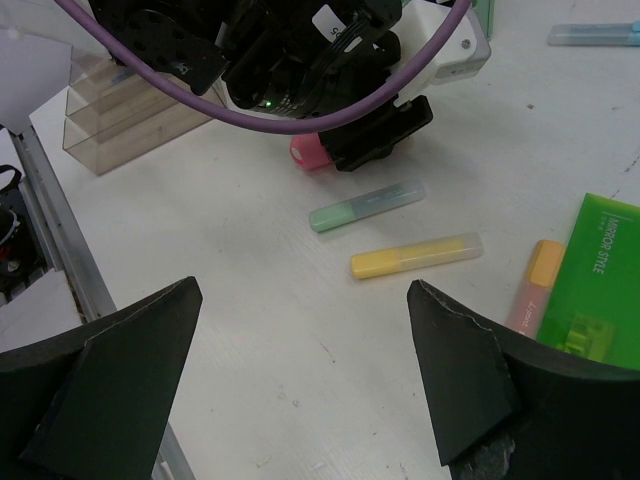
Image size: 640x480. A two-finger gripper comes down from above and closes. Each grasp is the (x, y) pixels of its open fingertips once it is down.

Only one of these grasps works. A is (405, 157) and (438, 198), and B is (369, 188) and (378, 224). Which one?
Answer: B

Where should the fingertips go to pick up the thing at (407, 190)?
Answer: [[361, 192], [373, 225]]

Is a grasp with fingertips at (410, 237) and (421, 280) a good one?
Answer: Yes

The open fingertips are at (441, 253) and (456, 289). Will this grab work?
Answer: No

